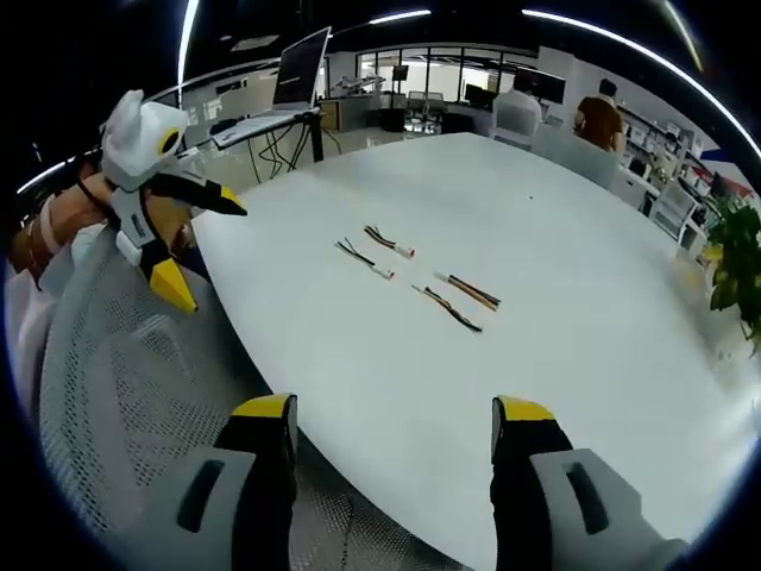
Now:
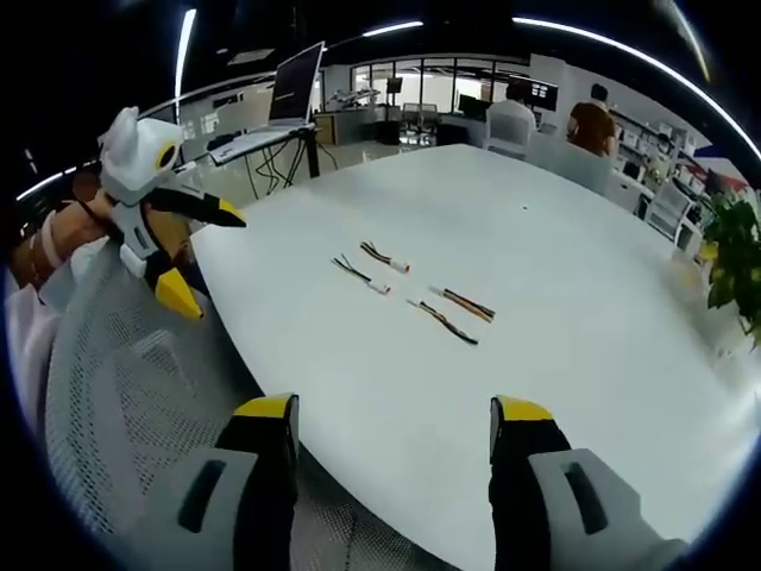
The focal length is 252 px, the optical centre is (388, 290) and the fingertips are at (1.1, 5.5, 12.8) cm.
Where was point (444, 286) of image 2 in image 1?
[449, 272]
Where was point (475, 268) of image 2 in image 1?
[480, 255]
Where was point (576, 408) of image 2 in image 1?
[576, 402]
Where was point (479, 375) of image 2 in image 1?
[483, 365]
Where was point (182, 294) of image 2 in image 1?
[177, 286]
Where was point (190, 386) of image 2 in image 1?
[189, 370]
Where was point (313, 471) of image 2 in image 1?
[313, 460]
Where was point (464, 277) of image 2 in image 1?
[470, 265]
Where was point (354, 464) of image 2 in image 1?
[355, 453]
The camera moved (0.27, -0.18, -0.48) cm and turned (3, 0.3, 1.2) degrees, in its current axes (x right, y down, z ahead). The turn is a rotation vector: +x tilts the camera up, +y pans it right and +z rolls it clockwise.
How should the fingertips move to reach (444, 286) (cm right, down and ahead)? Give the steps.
Match in image 1: (449, 272)
Lens distortion: small
Without the rotation = (449, 272) rotated by (-3, -0.3, -1.2) degrees = (447, 284)
Parallax in x = 447 - 444 = 3 px, too small to triangulate
Estimated depth ~ 30.7 cm
Right of the camera ~ 7.1 cm
Down from the camera ~ -0.5 cm
Offset = (right, down, depth) - fingertips = (7.1, -0.5, 30.7) - (1.1, 5.5, 12.8) = (6.0, -6.0, 17.9) cm
Between the fingers? no
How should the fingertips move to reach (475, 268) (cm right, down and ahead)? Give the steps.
Match in image 1: (480, 255)
Lens distortion: small
Without the rotation = (480, 255) rotated by (-3, -0.3, -1.2) degrees = (477, 267)
Parallax in x = 477 - 475 = 2 px, too small to triangulate
Estimated depth ~ 33.5 cm
Right of the camera ~ 12.1 cm
Down from the camera ~ -3.1 cm
Offset = (right, down, depth) - fingertips = (12.1, -3.1, 33.5) - (1.1, 5.5, 12.8) = (11.0, -8.6, 20.7) cm
Between the fingers? no
